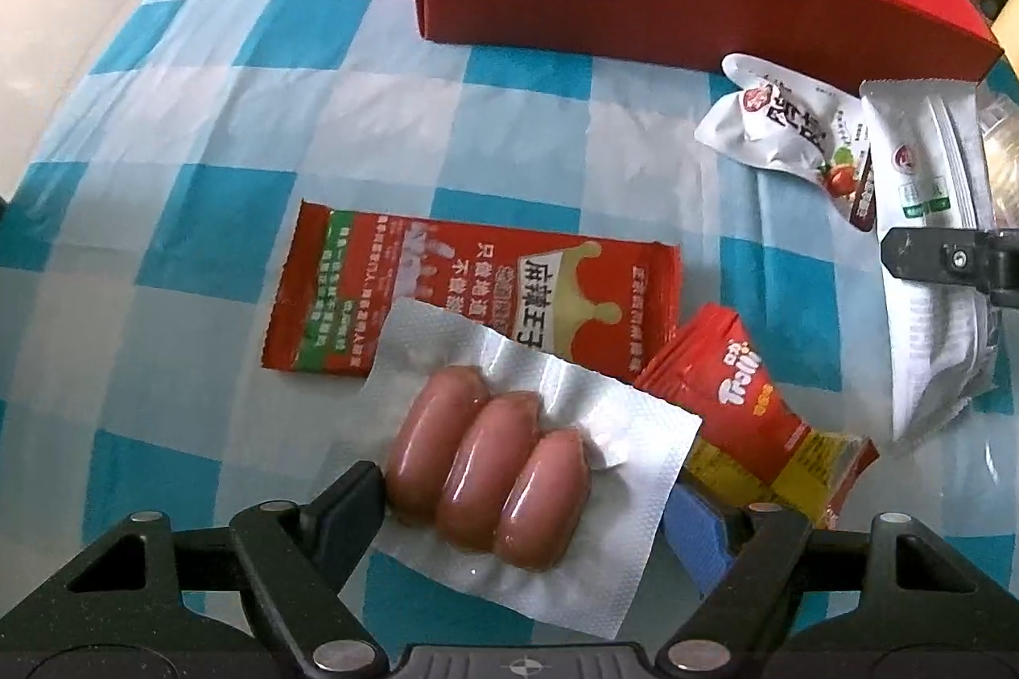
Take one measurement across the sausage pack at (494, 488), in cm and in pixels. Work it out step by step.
Real size: about 6.5 cm
Endpoints: (453, 588), (549, 356)
Size in the image = sqrt((549 - 453)^2 + (588 - 356)^2) = 251 px
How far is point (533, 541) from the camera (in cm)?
13.5
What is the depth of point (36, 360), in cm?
18.4
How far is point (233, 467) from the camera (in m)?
0.182
